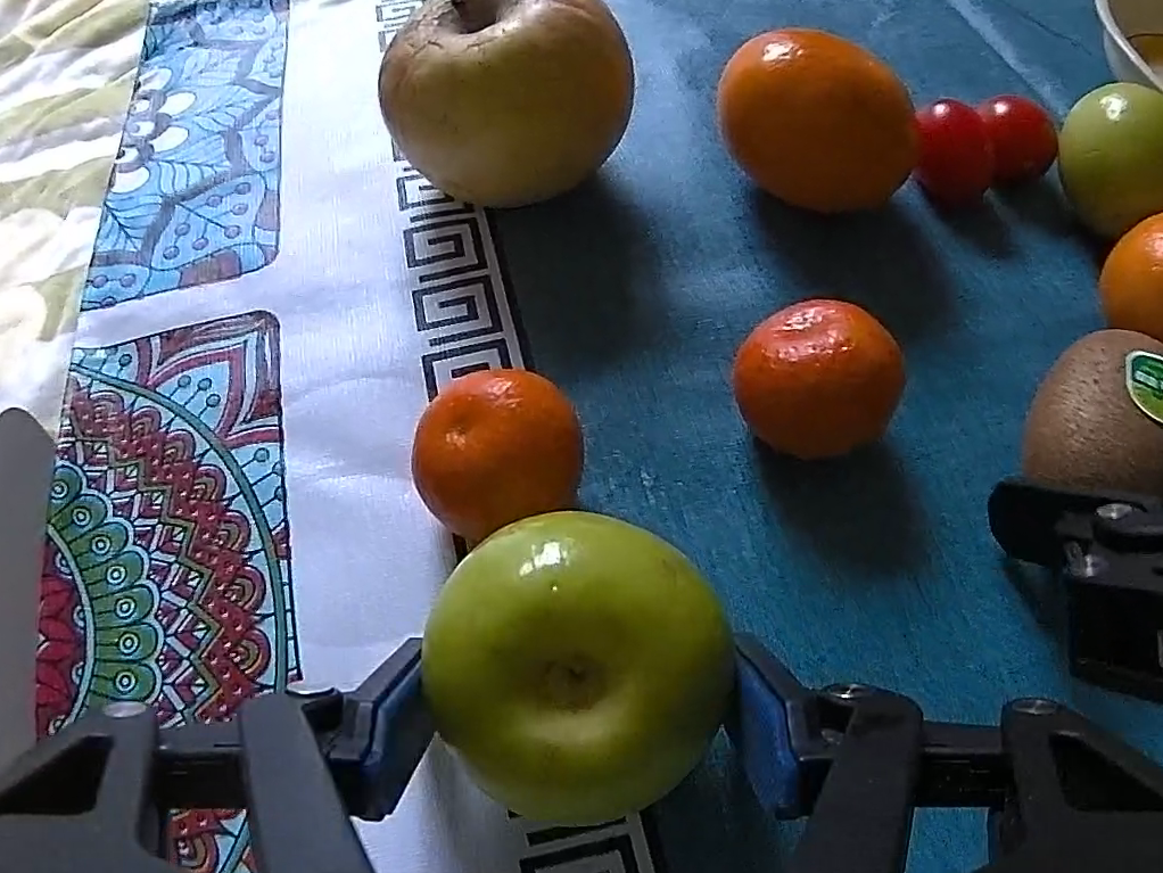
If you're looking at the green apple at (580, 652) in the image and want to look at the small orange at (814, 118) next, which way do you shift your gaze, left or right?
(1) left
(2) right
2
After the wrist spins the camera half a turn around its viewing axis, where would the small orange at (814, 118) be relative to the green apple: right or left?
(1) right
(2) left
2
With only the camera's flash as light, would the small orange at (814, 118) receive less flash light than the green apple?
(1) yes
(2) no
1
